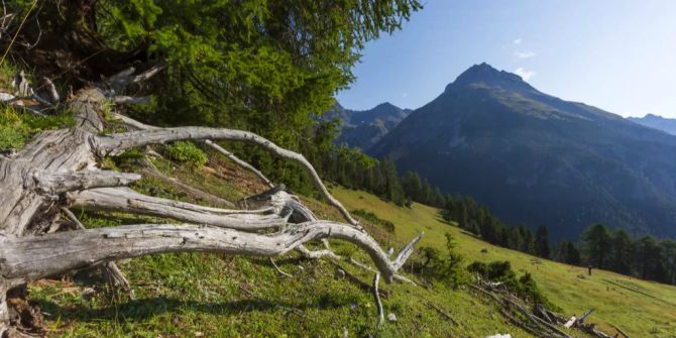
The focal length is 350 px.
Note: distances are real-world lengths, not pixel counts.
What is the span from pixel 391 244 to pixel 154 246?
14.6 metres

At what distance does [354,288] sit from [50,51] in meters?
9.39

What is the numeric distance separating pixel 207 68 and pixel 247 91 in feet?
10.7

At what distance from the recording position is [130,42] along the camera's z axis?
10.2m

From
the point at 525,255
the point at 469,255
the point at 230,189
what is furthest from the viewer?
the point at 525,255

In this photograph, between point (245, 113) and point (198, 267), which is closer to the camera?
point (198, 267)

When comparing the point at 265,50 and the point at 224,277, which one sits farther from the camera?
the point at 265,50

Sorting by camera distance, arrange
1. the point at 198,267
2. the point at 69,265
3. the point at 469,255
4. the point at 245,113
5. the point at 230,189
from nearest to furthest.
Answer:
the point at 69,265 < the point at 198,267 < the point at 245,113 < the point at 230,189 < the point at 469,255

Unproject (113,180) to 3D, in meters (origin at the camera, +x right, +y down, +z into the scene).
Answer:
(-2.29, 0.11, 3.62)

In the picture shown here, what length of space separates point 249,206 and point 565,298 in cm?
3656

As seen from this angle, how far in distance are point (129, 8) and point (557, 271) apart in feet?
196

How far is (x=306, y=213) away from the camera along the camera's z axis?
635 centimetres

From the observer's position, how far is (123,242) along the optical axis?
3234 mm

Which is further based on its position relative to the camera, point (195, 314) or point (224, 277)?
point (224, 277)

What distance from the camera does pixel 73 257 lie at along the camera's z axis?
2998 mm

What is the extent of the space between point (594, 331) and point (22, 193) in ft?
75.1

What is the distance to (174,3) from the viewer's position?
7371mm

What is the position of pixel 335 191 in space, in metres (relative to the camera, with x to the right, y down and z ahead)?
(-0.57, 4.98, 79.62)

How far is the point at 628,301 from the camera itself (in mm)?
36406

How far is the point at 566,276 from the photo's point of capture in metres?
46.5

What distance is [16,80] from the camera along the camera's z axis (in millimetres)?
7391

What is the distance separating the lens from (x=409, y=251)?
8055 mm

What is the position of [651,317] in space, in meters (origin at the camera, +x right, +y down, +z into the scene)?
(28.17, 13.34, 31.89)
